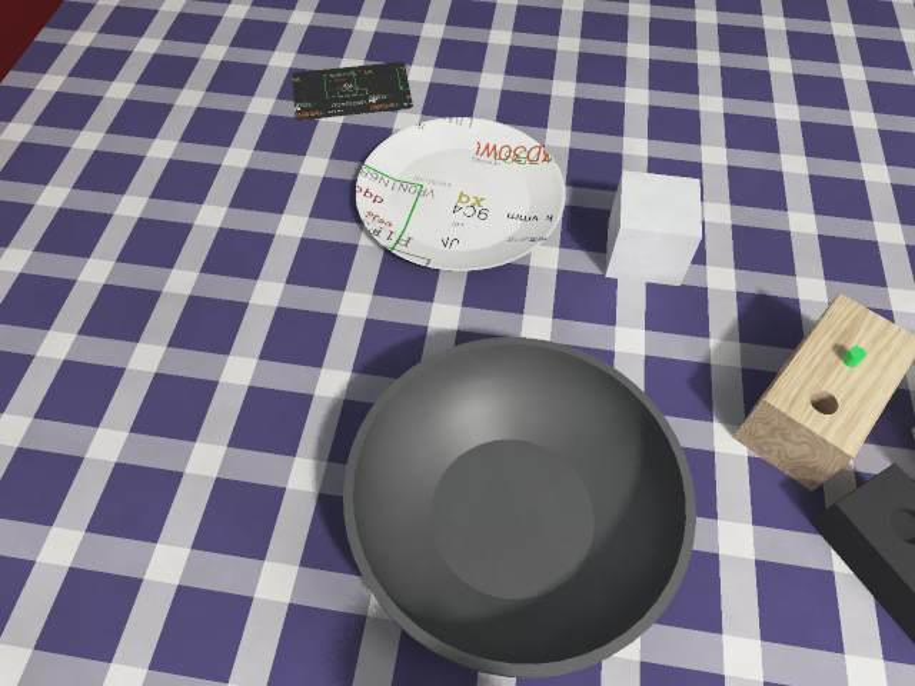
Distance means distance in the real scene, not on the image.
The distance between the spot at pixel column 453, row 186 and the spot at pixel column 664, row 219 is 144 millimetres.
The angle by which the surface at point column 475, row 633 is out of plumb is 50 degrees.
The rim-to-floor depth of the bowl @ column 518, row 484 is 42 millimetres.
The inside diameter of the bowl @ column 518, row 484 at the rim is 149 millimetres.
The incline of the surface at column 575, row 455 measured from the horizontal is 27 degrees.
